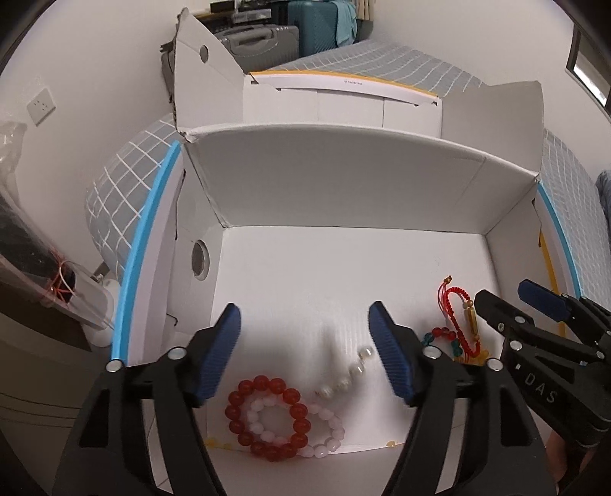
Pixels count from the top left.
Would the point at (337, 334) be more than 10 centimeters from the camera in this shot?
Yes
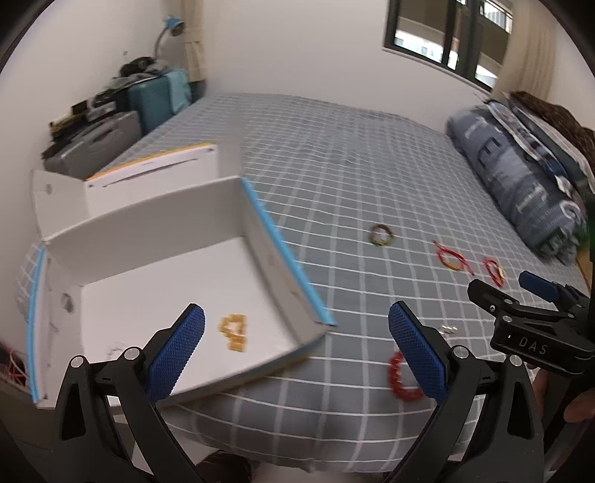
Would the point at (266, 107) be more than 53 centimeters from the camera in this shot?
Yes
